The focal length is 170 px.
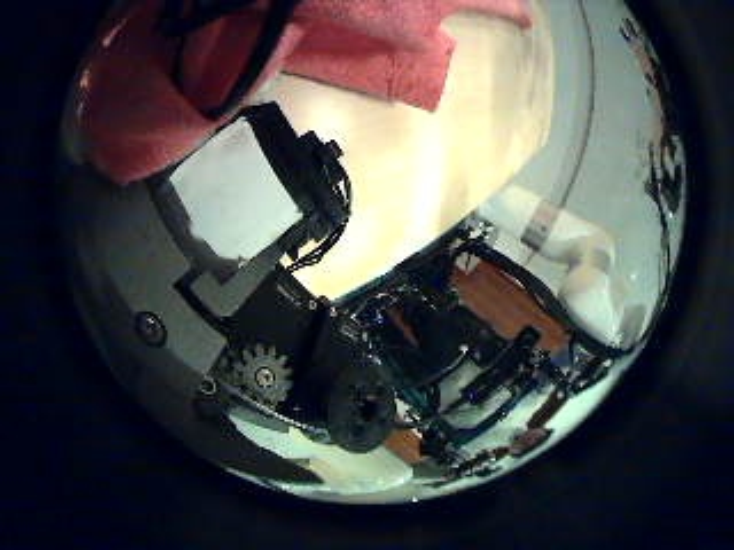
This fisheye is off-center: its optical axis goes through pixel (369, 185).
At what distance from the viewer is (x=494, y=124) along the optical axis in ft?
0.577

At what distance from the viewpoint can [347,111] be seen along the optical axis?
0.303 feet

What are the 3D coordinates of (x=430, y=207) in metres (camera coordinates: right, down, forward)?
(0.062, 0.022, 0.173)

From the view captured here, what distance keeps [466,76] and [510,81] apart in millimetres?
113

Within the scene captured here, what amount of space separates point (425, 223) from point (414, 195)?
5.0cm

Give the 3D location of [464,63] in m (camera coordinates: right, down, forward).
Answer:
(0.081, -0.105, 0.116)

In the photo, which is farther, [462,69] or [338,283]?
[338,283]

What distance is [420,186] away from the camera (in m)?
0.151

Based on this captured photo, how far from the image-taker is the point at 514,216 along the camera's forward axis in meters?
0.252

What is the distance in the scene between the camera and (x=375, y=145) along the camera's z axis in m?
0.110

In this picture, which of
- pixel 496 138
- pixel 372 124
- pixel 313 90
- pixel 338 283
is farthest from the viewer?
pixel 496 138

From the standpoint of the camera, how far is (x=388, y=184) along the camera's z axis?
0.428 ft

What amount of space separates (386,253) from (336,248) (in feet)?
0.199

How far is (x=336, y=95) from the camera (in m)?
0.085

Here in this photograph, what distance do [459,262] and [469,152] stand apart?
3.972ft

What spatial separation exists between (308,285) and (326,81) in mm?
156

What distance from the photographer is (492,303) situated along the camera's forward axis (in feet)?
3.261

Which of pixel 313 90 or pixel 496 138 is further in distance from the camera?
pixel 496 138

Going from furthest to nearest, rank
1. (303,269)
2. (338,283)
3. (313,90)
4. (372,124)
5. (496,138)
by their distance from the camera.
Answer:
(496,138) > (338,283) > (303,269) > (372,124) > (313,90)

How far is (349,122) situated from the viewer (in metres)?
0.096

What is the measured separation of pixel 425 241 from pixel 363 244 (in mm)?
94

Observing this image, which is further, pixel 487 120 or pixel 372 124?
pixel 487 120

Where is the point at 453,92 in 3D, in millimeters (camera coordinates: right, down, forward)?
(69, -77, 124)
